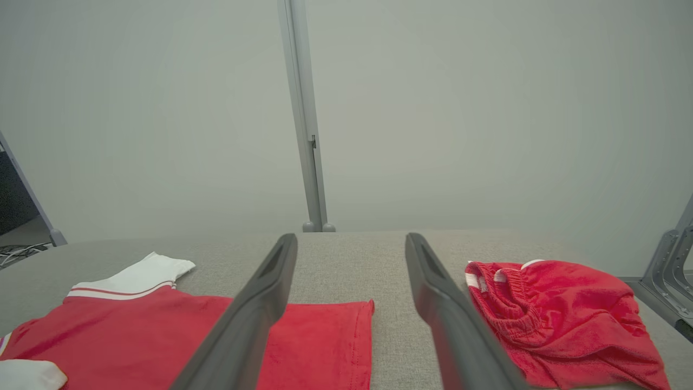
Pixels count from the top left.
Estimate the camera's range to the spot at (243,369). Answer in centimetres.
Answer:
6.1 cm
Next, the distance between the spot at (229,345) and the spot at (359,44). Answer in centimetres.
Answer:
70.0 cm
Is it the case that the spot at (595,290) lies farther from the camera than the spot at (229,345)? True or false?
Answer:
True
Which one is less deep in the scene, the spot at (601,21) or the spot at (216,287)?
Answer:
The spot at (216,287)
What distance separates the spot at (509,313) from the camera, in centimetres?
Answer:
24.9 cm
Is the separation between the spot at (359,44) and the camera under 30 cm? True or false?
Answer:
False
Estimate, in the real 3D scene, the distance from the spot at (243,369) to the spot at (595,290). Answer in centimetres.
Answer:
33.3 cm
